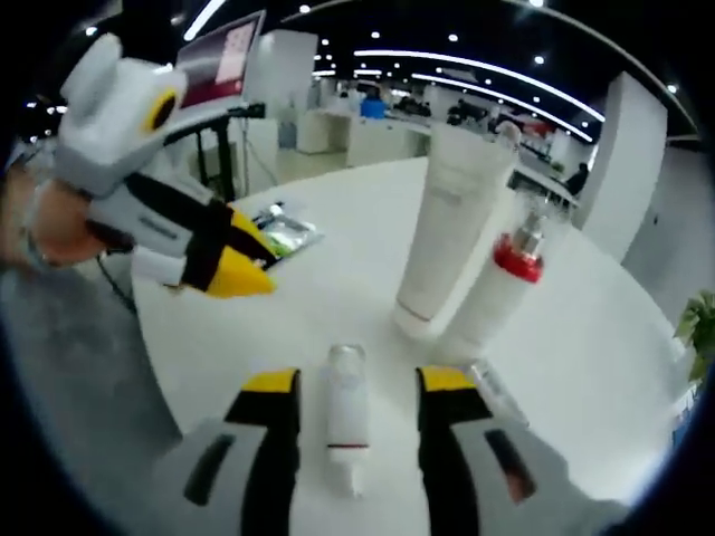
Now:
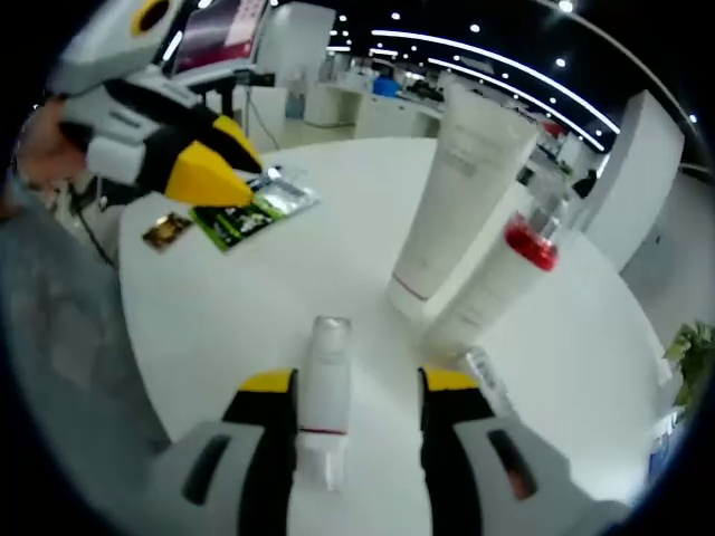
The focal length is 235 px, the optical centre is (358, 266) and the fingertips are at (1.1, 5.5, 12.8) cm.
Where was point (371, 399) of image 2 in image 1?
[386, 415]
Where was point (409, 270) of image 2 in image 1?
[410, 296]
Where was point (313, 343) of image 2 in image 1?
[330, 369]
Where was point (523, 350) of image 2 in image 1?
[527, 355]
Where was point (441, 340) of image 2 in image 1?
[447, 355]
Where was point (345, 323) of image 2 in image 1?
[359, 349]
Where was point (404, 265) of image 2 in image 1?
[406, 291]
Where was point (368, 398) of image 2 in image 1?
[383, 414]
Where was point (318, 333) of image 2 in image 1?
[335, 360]
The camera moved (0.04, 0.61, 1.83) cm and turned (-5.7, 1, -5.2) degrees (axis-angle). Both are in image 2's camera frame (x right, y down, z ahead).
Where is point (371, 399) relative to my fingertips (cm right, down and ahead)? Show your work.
In image 1: (386, 415)
Lens distortion: too large to triangulate
Depth by eye ≈ 15.2 cm
Right of the camera ≈ 0.9 cm
Down from the camera ≈ 9.8 cm
From the fingertips = (right, down, depth) − fingertips = (0.9, 9.8, 15.2) − (1.1, 5.5, 12.8) = (-0.2, 4.3, 2.4) cm
If I closed now, would that point be between the fingertips? no
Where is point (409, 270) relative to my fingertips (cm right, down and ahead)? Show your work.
In image 1: (410, 296)
Lens distortion: small
Without the rotation = (410, 296) rotated by (5.7, -1, 5.2) degrees = (403, 277)
Shift in y = 277 − 270 = 7 px, too small to triangulate
Depth by eye ≈ 18.2 cm
Right of the camera = (x − centre x) × depth / focal length = (409 − 358) × 18.2 / 235 = 3.9 cm
Down from the camera = (y − centre y) × depth / focal length = (270 − 266) × 18.2 / 235 = 0.3 cm
From the fingertips = (right, down, depth) − fingertips = (3.9, 0.3, 18.2) − (1.1, 5.5, 12.8) = (2.8, -5.2, 5.4) cm
If I closed now, would that point be between the fingertips? no
